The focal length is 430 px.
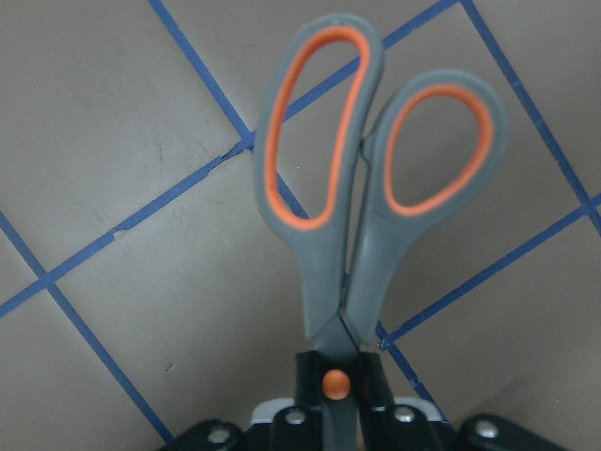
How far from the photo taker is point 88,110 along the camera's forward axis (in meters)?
0.404

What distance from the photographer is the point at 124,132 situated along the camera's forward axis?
0.407 metres

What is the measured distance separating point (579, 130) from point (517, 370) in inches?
9.66

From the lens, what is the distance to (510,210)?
422 mm

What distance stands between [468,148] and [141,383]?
39.4 centimetres

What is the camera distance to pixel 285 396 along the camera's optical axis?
438mm

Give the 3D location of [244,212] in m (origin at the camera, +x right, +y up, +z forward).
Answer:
(-0.058, 0.011, 0.417)

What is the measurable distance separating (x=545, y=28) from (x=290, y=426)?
0.440 meters

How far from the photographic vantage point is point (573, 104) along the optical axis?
0.412 metres

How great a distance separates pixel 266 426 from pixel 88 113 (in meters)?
0.379

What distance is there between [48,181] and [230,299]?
0.205 m

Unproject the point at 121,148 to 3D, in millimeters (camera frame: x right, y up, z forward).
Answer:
(-172, 71, 408)

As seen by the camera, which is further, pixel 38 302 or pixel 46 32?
pixel 38 302

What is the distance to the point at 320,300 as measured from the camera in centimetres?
14.7

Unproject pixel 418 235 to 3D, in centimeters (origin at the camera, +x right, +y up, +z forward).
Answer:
(3.7, -0.3, 14.2)

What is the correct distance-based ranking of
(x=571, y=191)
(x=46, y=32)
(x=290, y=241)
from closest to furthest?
(x=290, y=241), (x=46, y=32), (x=571, y=191)

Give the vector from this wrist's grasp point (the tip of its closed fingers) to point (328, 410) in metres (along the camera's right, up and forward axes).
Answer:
(-0.004, -0.004, -0.013)

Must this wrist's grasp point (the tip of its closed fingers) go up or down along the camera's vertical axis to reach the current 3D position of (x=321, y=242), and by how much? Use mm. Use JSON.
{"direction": "up", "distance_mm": 53}

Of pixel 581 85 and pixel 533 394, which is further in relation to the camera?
pixel 533 394

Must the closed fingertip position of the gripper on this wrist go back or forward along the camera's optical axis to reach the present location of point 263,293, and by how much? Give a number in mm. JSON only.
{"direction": "forward", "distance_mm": 266}

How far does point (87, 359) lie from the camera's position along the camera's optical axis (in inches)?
16.86

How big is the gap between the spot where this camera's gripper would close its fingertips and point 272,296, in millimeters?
270

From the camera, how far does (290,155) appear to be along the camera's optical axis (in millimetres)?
412

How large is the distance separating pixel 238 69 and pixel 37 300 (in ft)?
0.970

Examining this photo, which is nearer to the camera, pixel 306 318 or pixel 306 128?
pixel 306 318

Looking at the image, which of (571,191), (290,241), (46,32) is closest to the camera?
(290,241)

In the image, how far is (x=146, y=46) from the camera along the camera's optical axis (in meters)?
0.399
